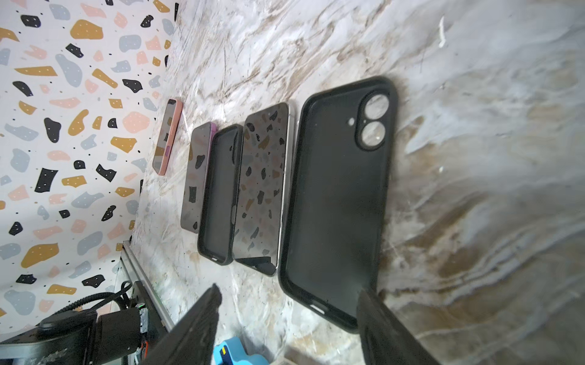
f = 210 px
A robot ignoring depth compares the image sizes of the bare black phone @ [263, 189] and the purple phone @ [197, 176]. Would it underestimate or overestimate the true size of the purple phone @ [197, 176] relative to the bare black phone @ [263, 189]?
underestimate
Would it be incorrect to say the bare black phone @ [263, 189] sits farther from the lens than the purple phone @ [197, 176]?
yes
